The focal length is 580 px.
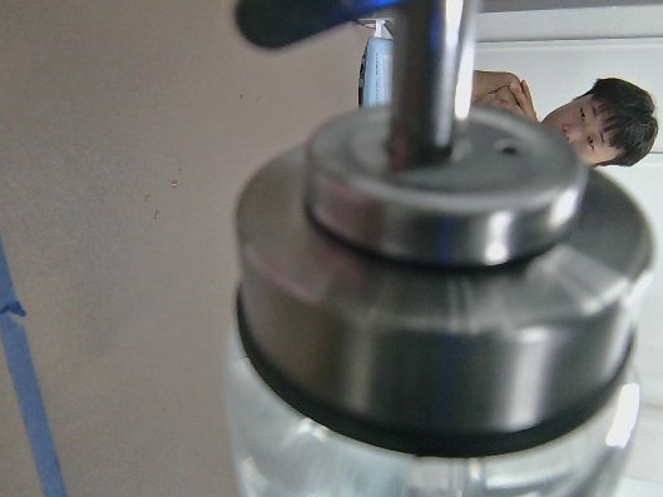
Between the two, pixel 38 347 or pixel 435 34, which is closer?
pixel 435 34

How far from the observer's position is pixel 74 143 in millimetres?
242

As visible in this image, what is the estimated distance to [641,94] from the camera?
133.6cm

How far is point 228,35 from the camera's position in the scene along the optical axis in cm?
34.0

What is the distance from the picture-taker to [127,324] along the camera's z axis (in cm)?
28.2

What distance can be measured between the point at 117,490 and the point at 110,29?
0.712 ft

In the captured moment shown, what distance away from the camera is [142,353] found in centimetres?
29.5

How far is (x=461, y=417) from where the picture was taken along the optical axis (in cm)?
21.5

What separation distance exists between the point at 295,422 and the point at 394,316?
0.062 metres

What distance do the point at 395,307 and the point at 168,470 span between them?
0.637ft

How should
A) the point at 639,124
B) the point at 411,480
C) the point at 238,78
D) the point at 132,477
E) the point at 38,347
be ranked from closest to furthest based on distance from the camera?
1. the point at 411,480
2. the point at 38,347
3. the point at 132,477
4. the point at 238,78
5. the point at 639,124

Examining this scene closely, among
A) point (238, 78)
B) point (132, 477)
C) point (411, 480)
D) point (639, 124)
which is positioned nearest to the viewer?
point (411, 480)

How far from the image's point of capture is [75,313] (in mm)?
252

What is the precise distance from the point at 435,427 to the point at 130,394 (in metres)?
0.159

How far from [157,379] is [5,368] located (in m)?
0.095

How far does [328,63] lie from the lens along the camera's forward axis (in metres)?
0.479

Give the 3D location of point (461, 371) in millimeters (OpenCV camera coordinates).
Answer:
(46, 43, 203)

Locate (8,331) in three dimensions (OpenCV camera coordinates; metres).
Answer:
(-0.121, 0.031, 0.221)

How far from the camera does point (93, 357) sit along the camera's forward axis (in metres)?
0.264

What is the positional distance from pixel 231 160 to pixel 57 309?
14.8 centimetres

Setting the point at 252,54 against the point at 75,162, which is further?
the point at 252,54

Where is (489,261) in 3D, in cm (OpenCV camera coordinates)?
(6.0, 0.5, 21.8)
